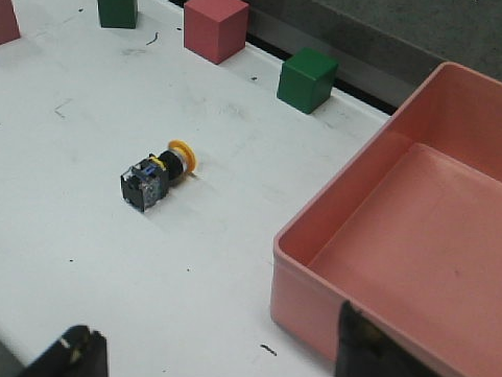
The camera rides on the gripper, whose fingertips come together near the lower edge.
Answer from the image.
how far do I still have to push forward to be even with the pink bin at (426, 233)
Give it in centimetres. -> about 37.2 centimetres
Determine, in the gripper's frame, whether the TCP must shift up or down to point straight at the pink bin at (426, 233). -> down
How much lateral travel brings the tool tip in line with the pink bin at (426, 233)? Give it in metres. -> right by 0.207 metres
